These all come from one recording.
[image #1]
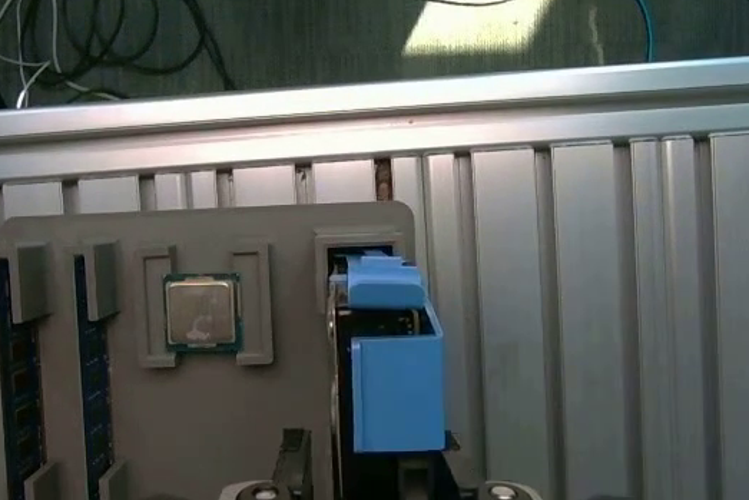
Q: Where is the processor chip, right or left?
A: left
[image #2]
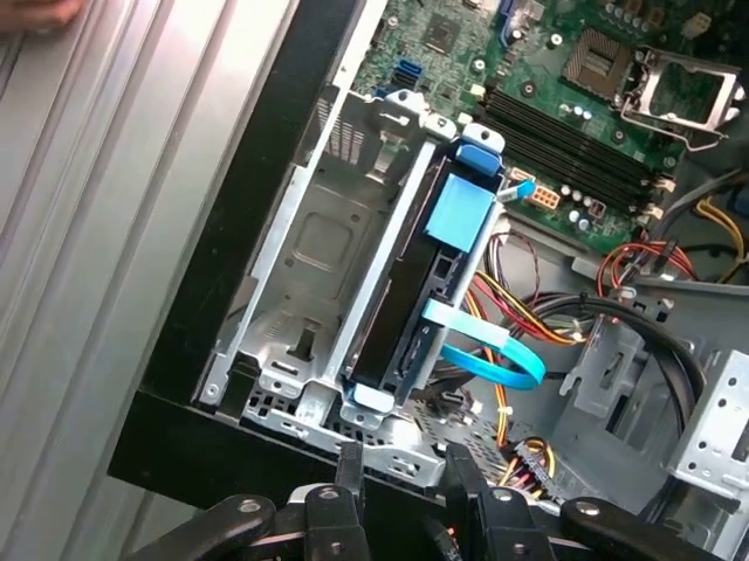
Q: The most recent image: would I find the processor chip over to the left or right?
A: right
